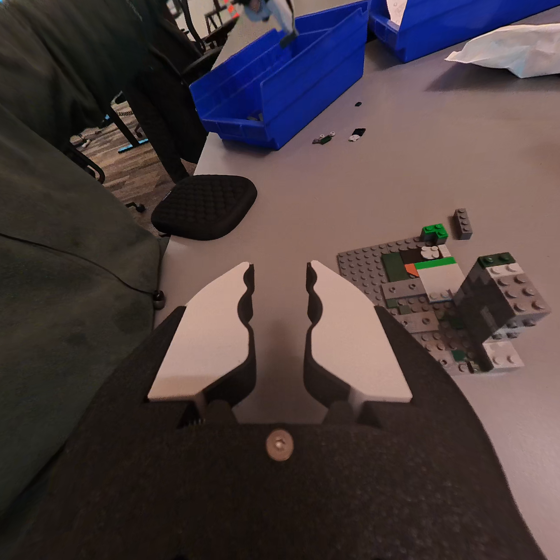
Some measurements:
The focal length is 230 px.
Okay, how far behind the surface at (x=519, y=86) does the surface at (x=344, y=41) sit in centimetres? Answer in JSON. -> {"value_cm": 7.8}
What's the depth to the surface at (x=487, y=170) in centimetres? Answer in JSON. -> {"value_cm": 25.7}
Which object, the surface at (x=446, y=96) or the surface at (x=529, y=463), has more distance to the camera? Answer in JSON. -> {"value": "surface at (x=446, y=96)"}
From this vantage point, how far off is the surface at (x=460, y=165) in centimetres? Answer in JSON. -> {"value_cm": 27.3}
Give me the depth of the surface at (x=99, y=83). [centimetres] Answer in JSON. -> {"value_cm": 35.6}
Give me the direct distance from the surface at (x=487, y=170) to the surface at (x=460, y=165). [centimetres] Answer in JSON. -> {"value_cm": 2.7}
